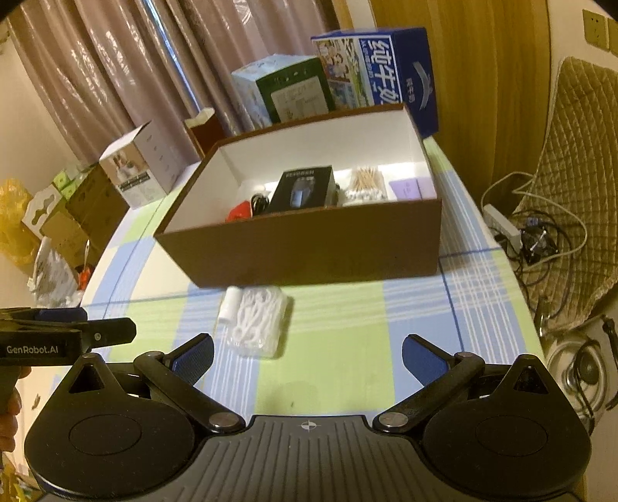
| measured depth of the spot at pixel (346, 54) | 467 mm |
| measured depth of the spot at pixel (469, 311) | 281 mm |
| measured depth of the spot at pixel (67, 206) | 914 mm |
